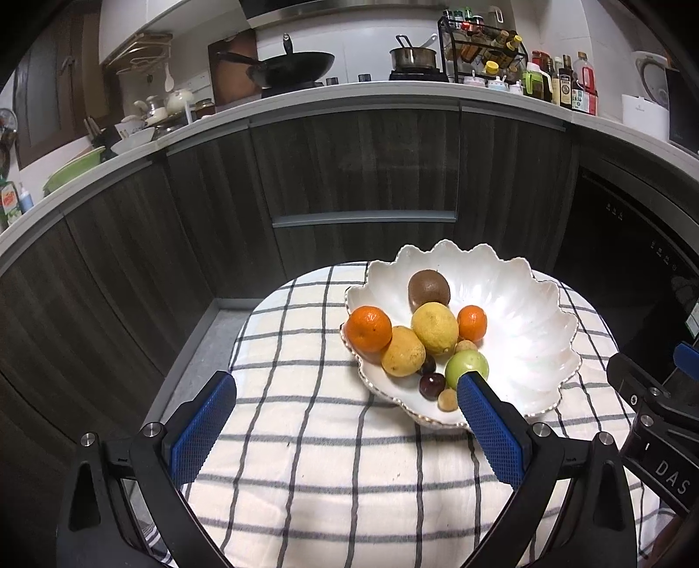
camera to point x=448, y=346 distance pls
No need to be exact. 0.27 m
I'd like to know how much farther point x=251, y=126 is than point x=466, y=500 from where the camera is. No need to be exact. 0.46 m
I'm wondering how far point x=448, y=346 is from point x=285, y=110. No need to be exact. 0.71 m
